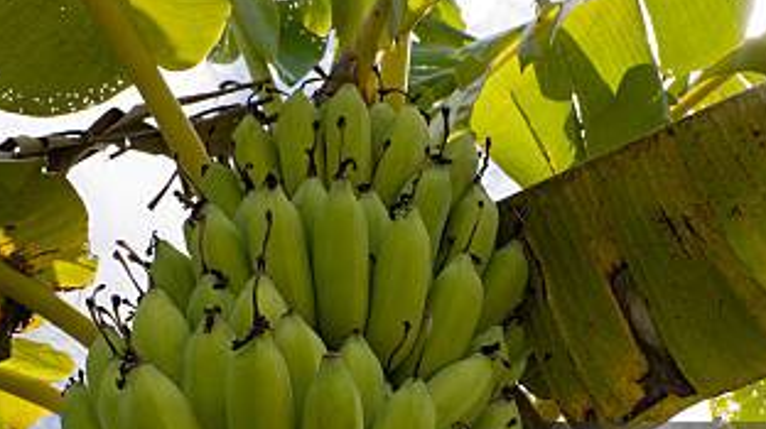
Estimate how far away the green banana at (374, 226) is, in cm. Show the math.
Endpoints: (365, 192), (377, 254)
Real span ≈ 6.6 cm
Apparent span = √((377 − 365)² + (254 − 192)²) = 63 px
Focal length ≈ 1390 px
Distance = focal length × real span ÷ apparent span = 1390 × 6.6 ÷ 63 = 145.6 cm
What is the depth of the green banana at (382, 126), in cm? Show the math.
Endpoints: (373, 103), (377, 157)
Real span ≈ 6.2 cm
Apparent span = √((377 − 373)² + (157 − 103)²) = 54 px
Distance = focal length × real span ÷ apparent span = 1390 × 6.2 ÷ 54 = 159.6 cm
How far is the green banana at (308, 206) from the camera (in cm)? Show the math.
Endpoints: (324, 185), (305, 232)
Real span ≈ 5.3 cm
Apparent span = √((324 − 305)² + (232 − 185)²) = 51 px
Distance = focal length × real span ÷ apparent span = 1390 × 5.3 ÷ 51 = 144.5 cm
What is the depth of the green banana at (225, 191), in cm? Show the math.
Endpoints: (203, 171), (244, 195)
Real span ≈ 5.4 cm
Apparent span = √((244 − 203)² + (195 − 171)²) = 48 px
Distance = focal length × real span ÷ apparent span = 1390 × 5.4 ÷ 48 = 156.4 cm
